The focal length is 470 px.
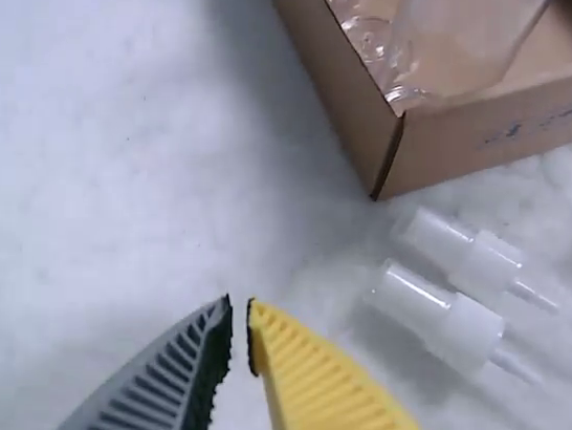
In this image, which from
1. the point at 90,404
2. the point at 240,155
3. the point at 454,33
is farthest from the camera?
the point at 240,155

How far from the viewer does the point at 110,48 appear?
0.723 feet

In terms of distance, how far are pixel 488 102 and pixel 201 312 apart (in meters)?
0.108

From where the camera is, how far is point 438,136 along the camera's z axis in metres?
0.160

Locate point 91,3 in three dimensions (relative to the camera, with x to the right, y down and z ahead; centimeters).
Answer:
(-9.7, -10.5, 23.4)

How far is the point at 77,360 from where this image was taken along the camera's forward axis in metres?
0.158

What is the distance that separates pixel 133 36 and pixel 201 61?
0.037m

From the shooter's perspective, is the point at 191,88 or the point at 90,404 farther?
the point at 191,88

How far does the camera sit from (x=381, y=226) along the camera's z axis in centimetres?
18.4

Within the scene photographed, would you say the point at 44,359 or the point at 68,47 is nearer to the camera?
the point at 44,359

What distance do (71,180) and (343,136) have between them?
0.112m

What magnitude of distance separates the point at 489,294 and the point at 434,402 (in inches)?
1.74

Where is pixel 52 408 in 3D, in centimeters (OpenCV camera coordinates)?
(-7.6, 6.3, 15.1)

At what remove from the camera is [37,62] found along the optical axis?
21.6 centimetres

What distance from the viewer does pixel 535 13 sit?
14.2 centimetres

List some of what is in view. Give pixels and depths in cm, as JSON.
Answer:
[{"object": "cardboard box", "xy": [488, 119], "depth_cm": 16.0}]

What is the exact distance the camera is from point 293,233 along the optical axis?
0.181 metres

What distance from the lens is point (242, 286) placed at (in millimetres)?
171
